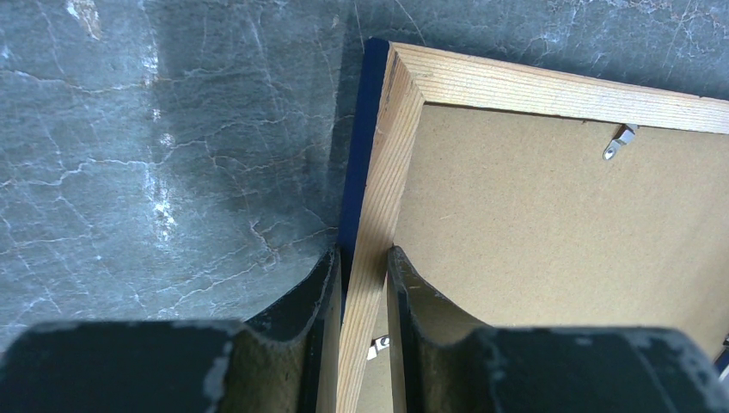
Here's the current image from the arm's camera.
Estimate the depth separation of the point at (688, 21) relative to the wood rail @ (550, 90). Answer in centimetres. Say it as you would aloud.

three centimetres

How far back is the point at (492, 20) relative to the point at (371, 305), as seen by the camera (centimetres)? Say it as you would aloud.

four centimetres

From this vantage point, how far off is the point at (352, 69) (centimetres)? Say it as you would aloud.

twelve centimetres

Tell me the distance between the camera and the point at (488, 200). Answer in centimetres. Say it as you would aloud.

sixteen centimetres

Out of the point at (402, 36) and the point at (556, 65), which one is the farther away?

the point at (556, 65)

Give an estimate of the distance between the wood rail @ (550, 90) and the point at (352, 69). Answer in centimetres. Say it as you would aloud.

seven centimetres

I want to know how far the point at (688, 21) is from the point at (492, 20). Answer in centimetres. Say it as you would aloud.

ten centimetres

